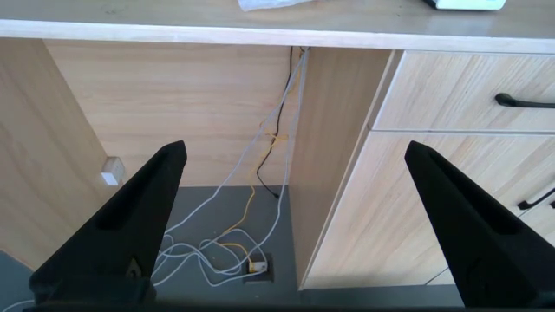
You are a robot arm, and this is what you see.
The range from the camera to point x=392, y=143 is 453 millimeters.
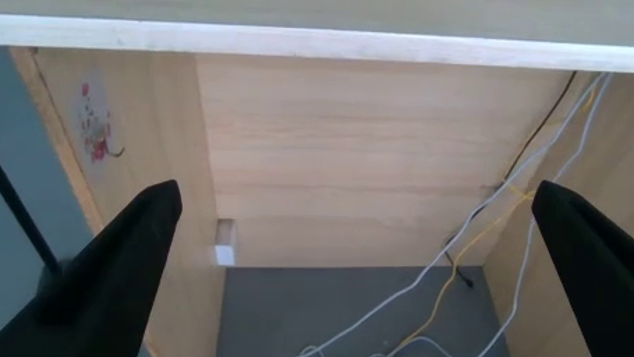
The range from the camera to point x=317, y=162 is 1048 millimeters.
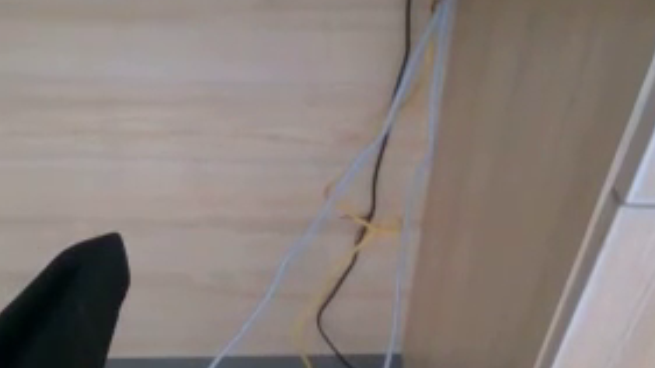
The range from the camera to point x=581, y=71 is 487 millimeters.
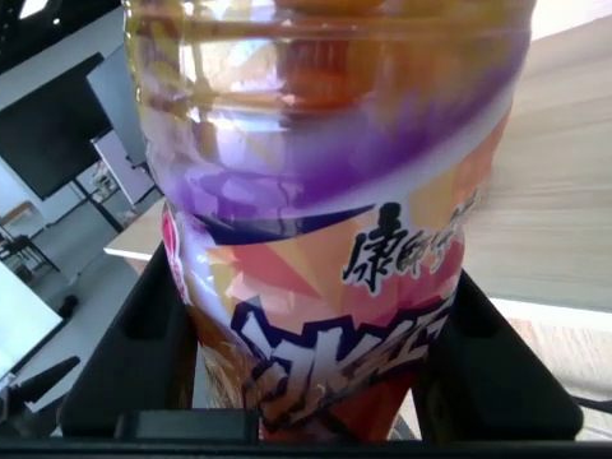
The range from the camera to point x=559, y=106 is 456 millimeters.
